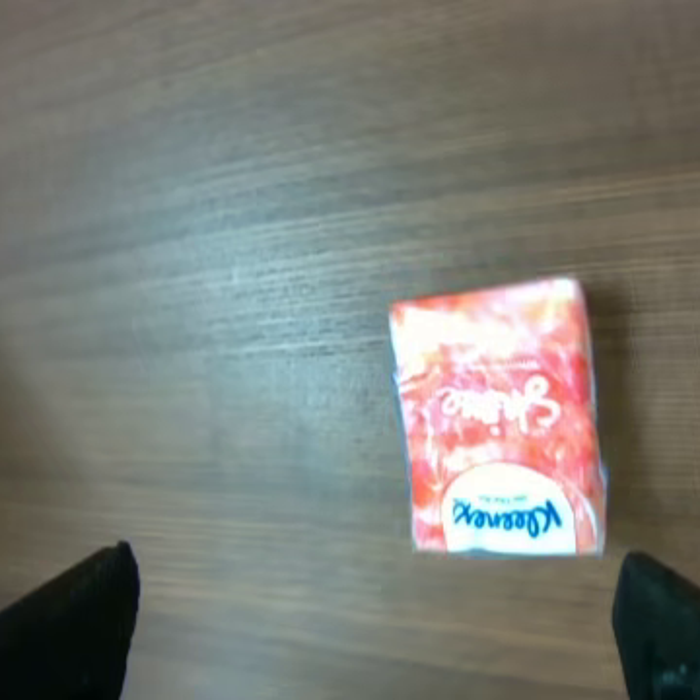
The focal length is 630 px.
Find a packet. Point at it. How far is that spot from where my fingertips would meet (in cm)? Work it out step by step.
Where the fingertips would meet: at (374, 579), depth ≈ 9.5 cm
Packet: at (490, 343), depth ≈ 17.2 cm
Ahead = object depth − fingertip depth = 17.2 − 9.5 = 7.7 cm
Right of the fingertips ≈ 3.2 cm
Down from the fingertips ≈ -3.6 cm
Distance = √(ahead² + right² + down²) = √(7.7² + 3.2² + (-3.6)²) = 9.1 cm
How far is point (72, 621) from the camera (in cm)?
7.5
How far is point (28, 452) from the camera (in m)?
0.269
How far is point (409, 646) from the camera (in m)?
0.208
